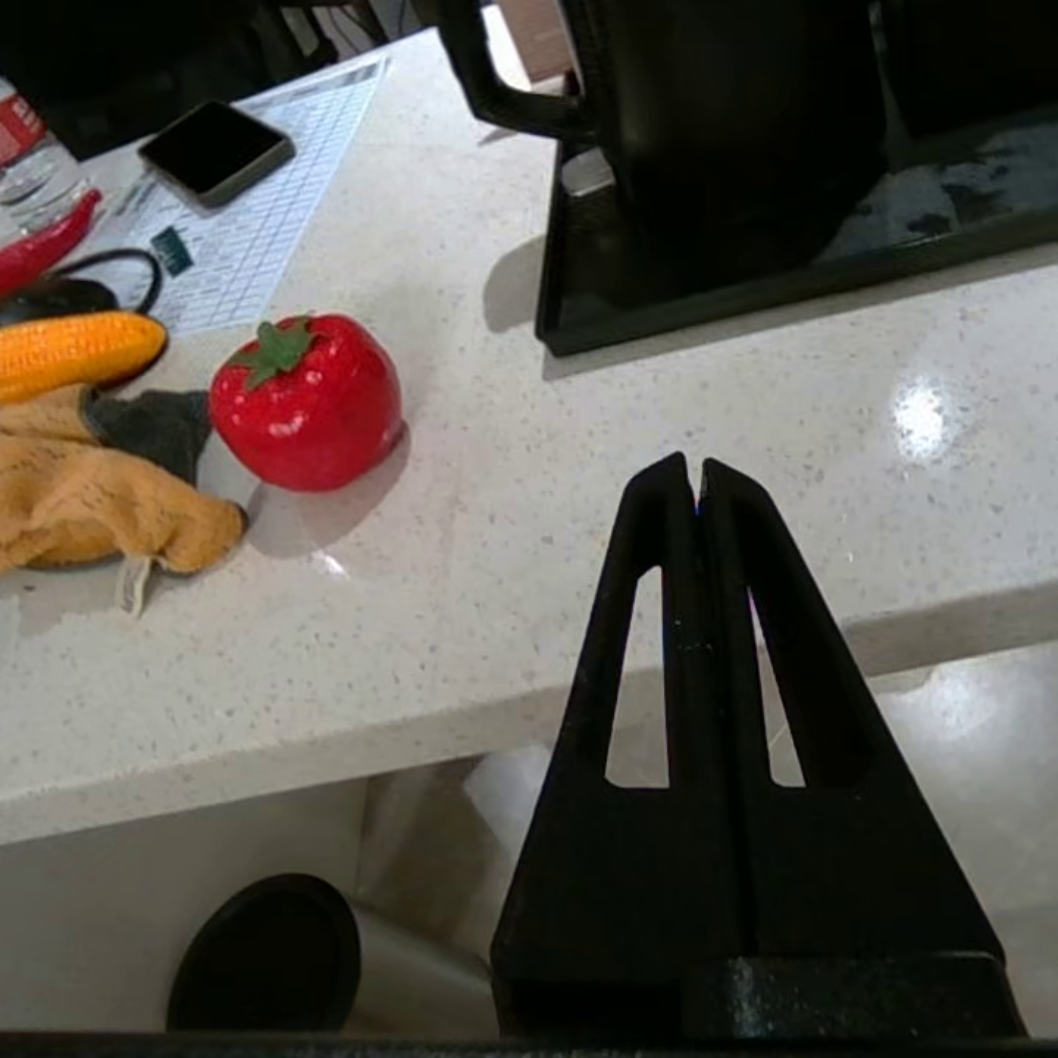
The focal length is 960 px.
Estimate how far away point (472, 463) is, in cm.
42.7
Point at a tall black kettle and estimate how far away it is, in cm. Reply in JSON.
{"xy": [725, 105], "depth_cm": 41.3}
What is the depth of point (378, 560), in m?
0.409
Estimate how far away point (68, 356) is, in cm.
54.2
